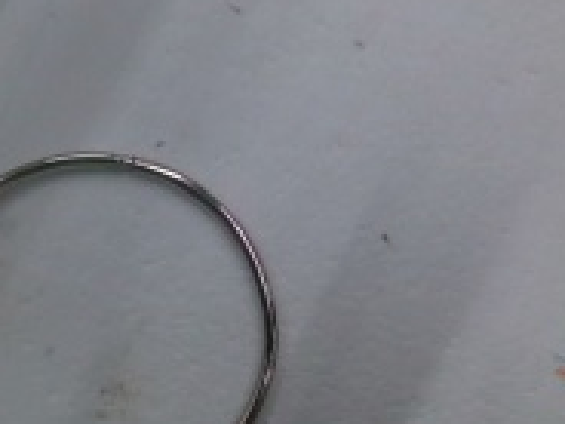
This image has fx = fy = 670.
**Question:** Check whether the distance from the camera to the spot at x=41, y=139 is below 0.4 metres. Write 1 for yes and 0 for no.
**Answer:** 1

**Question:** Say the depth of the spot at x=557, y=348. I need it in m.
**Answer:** 0.162 metres, roughly.

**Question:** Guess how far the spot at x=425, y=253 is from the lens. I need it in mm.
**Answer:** Roughly 164 millimetres from the viewpoint.

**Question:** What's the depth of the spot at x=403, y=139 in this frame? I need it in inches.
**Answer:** Looks like 6.6 inches.

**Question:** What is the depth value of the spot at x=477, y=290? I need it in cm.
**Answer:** About 16.3 centimetres from the camera.

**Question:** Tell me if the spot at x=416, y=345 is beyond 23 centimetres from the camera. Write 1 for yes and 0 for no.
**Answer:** 0

